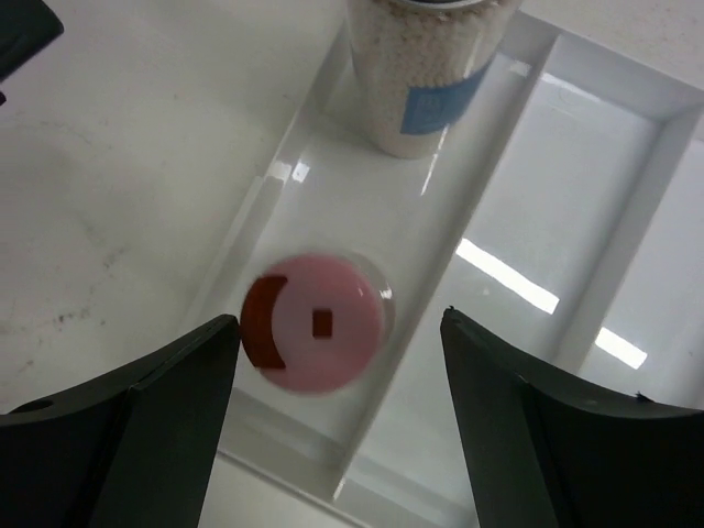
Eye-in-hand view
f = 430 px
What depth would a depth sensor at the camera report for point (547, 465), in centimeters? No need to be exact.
~7 cm
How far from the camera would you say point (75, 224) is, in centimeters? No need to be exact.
~26 cm
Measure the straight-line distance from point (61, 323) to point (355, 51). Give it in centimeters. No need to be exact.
~24 cm
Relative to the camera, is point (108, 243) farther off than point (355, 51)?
yep
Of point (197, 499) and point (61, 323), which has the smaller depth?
point (197, 499)
